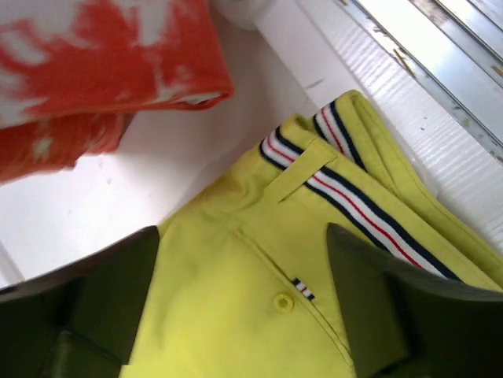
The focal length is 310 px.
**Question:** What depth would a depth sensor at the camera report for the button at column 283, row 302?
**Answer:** Depth: 23.2 centimetres.

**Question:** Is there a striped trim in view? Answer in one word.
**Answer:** Yes

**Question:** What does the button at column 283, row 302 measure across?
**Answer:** That'd be about 1.5 centimetres.

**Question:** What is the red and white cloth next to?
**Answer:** The red and white cloth is next to a yellow garment with a striped collar.

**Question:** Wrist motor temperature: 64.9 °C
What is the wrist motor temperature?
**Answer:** 64.9 °C

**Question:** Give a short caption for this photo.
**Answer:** Gripper above folded clothing

